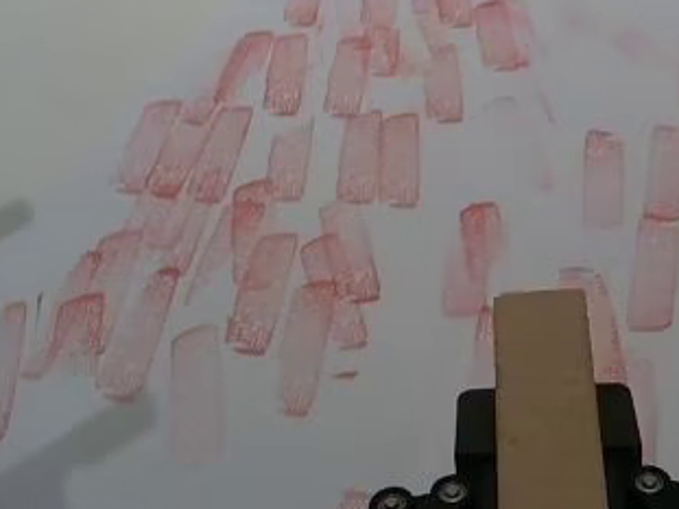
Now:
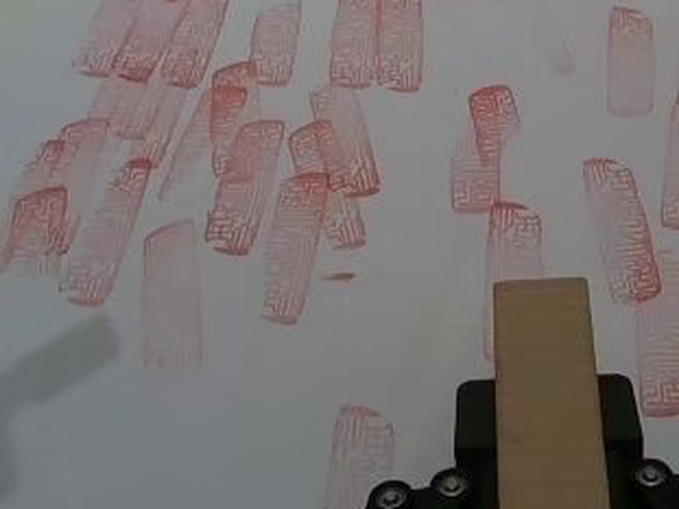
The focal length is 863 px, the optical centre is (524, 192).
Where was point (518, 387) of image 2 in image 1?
moved
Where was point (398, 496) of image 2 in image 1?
on the gripper
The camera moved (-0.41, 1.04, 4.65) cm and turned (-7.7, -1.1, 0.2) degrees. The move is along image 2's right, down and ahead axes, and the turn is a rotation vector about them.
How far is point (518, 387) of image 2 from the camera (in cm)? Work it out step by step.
In image 1: it moved, so can't triangulate
Depth ≈ 15.5 cm
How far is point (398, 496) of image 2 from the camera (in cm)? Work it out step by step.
In image 1: it moves with the camera, so can't triangulate
Depth ≈ 14.5 cm
